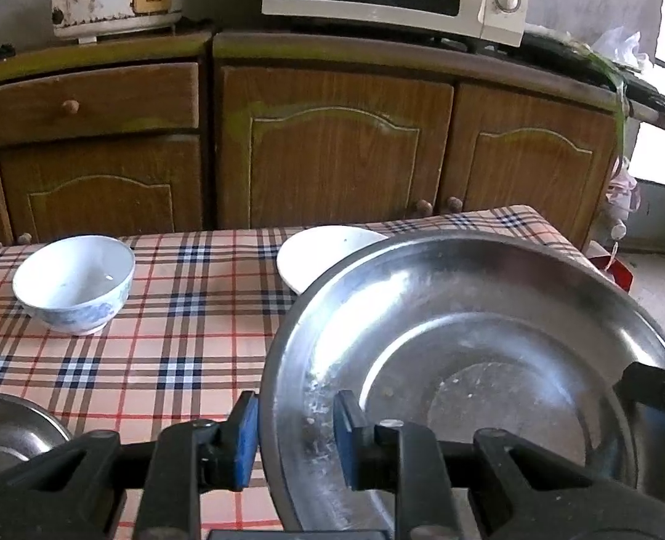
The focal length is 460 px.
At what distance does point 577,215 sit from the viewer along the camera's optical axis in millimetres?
843

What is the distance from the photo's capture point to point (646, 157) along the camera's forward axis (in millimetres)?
1572

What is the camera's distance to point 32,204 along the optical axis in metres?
0.675

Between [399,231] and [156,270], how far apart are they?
1.155 ft

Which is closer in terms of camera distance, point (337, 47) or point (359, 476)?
point (359, 476)

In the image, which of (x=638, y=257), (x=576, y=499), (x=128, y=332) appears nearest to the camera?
(x=576, y=499)

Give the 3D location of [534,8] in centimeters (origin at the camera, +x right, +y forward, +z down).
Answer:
(57.1, 104.7, -73.3)

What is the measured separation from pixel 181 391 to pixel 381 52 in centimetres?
54.6

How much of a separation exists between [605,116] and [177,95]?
752mm

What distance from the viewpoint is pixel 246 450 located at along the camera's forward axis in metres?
0.107

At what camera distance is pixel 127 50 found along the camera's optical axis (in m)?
0.574

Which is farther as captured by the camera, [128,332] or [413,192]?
[413,192]

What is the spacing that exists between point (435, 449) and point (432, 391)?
10.3cm

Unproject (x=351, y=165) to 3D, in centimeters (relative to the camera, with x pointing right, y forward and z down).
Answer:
(3.1, 73.0, -16.8)

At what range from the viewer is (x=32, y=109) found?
1.864 ft

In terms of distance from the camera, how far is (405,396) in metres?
0.185

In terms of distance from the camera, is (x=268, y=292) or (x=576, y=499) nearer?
(x=576, y=499)

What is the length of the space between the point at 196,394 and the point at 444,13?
27.35 inches

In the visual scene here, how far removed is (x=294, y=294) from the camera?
50.7cm

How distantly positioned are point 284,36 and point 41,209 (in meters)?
0.500

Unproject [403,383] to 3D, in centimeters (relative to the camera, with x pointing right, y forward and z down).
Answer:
(3.0, 19.0, 4.8)

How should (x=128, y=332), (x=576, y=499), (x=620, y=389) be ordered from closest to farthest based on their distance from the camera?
(x=576, y=499) < (x=620, y=389) < (x=128, y=332)

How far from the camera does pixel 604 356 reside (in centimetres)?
19.9
